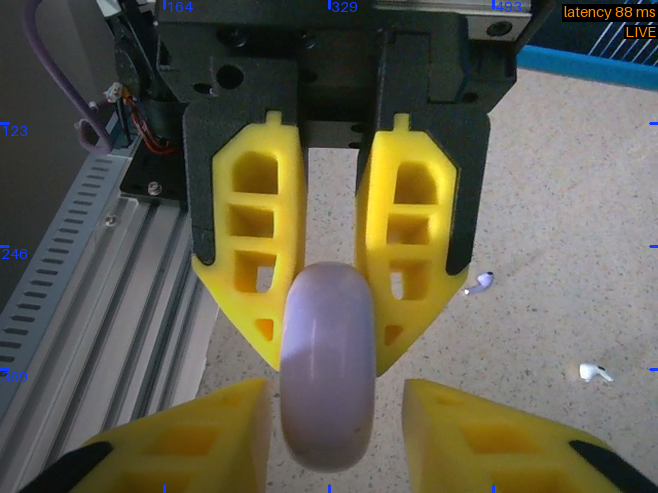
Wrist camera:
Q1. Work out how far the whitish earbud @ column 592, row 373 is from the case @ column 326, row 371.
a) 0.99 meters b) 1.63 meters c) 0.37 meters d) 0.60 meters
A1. c)

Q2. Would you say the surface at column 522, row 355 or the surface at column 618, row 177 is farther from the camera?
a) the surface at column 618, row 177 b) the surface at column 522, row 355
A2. a)

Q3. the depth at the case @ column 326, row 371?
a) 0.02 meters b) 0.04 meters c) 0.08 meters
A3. c)

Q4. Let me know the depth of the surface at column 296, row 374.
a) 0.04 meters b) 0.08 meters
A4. b)

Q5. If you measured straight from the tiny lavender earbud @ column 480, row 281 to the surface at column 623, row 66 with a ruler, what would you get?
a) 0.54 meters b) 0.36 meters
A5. a)

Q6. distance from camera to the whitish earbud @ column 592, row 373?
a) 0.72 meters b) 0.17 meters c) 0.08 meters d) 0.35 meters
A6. d)

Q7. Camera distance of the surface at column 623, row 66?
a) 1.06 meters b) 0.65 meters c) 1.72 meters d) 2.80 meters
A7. b)

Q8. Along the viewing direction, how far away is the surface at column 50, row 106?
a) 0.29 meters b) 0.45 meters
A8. b)

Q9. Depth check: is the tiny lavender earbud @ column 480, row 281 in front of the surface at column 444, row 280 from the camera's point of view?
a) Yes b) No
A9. b)

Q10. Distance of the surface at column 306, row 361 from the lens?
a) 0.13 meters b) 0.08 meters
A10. b)

